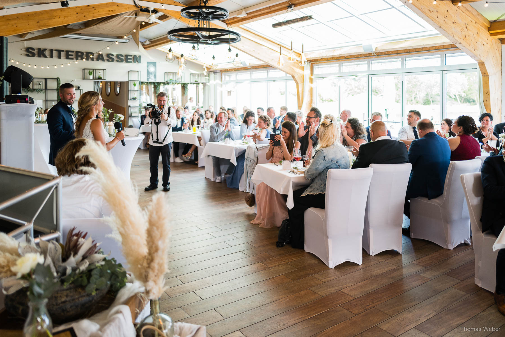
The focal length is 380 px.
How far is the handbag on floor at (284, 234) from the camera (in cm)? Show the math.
Endpoints: (287, 218), (282, 246)
True span ~ 30.0 cm
Apparent span = sqrt((287 - 282)**2 + (246 - 218)**2) = 28 px
Depth = focal length * true span / apparent span = 380 * 30.0 / 28 = 407.1 cm
